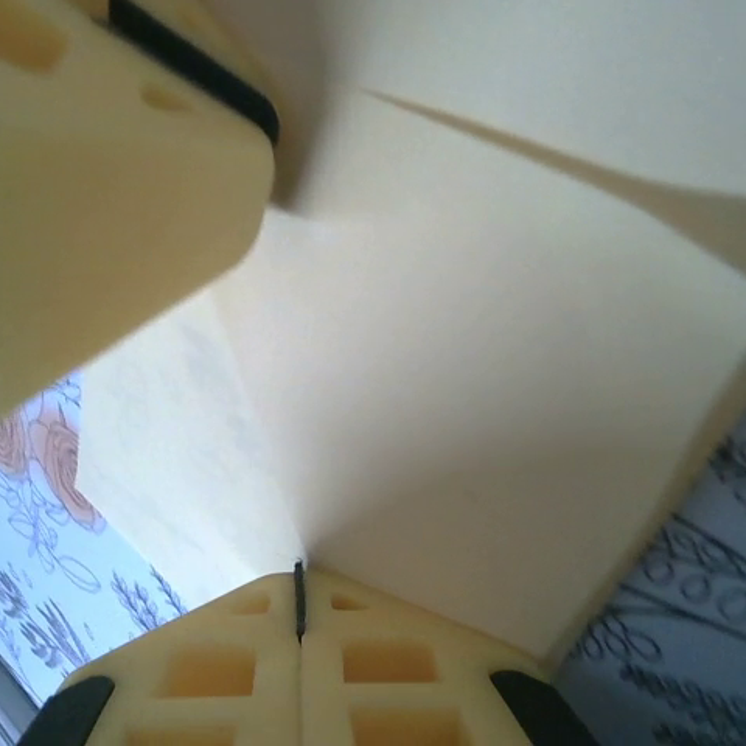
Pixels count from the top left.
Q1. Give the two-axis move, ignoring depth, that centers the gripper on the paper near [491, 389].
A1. 0.8 inches right and 1.7 inches up

